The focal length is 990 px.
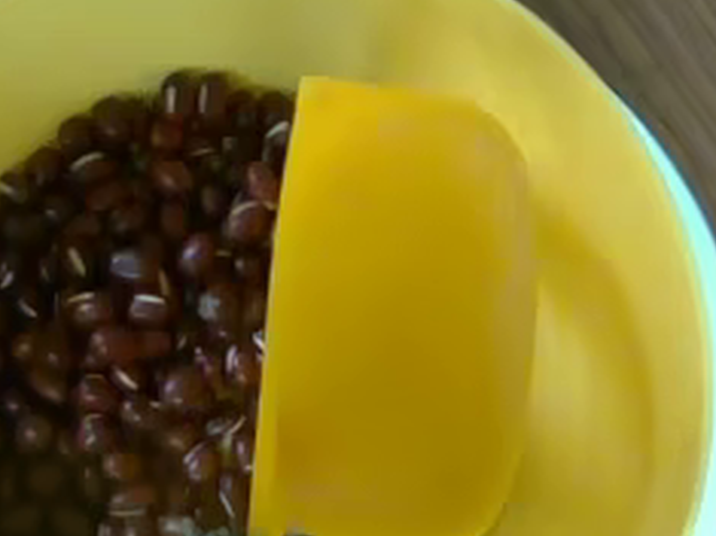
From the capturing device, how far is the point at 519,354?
0.382 feet

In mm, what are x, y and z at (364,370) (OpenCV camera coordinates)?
(0, 11, 108)

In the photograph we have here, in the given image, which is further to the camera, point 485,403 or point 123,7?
point 123,7

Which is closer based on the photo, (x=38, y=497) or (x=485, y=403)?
(x=485, y=403)

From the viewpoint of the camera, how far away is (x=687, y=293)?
143 millimetres

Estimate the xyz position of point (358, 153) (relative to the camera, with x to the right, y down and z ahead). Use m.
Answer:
(0.000, -0.013, 0.113)

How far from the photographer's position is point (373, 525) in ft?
0.355

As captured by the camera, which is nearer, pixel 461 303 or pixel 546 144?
pixel 461 303

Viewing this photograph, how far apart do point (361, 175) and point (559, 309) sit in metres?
0.056

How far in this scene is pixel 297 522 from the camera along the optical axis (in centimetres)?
10.5

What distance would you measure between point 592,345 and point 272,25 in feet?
0.231

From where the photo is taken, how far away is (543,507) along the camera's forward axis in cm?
16.2

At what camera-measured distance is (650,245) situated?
5.72 inches

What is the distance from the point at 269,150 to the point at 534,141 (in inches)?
1.67

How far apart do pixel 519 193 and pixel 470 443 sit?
0.030m

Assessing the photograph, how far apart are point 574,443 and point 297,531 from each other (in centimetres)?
6.9

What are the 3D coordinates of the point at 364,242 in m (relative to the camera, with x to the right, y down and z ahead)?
(0.000, -0.003, 0.111)

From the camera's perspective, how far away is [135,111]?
0.535 ft

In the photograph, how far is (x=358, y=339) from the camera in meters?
0.109

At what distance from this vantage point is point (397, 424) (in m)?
0.110

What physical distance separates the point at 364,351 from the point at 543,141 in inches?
2.09
